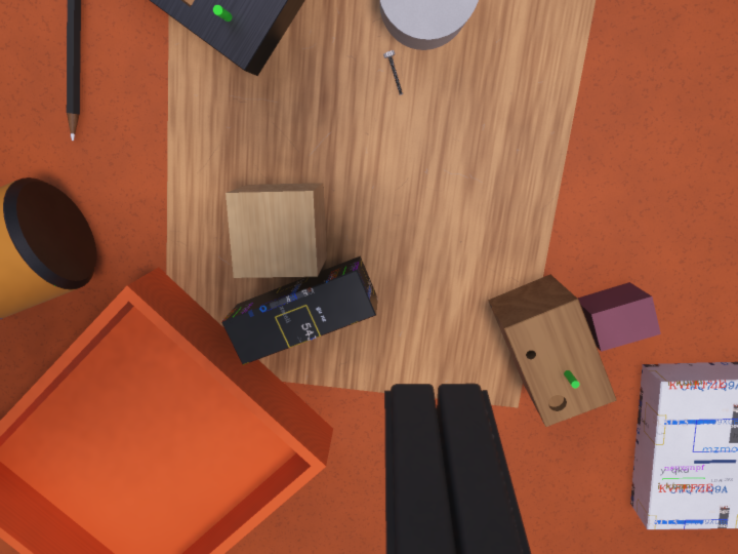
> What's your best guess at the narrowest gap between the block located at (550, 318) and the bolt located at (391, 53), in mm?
149 millimetres
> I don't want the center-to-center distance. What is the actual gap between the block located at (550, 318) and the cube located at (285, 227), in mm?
115 millimetres
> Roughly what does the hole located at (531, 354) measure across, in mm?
6 millimetres
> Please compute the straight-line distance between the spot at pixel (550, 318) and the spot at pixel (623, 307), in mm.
58 millimetres
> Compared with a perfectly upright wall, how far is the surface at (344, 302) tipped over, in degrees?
90°
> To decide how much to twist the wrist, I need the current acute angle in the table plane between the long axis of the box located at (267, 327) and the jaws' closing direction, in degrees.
21°
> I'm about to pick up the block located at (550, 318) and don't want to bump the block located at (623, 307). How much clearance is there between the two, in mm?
6 millimetres
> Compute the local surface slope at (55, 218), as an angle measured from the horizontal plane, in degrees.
90°
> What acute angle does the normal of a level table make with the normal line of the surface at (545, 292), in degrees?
90°
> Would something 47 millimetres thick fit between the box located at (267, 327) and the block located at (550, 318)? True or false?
True
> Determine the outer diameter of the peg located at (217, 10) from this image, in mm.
5 millimetres
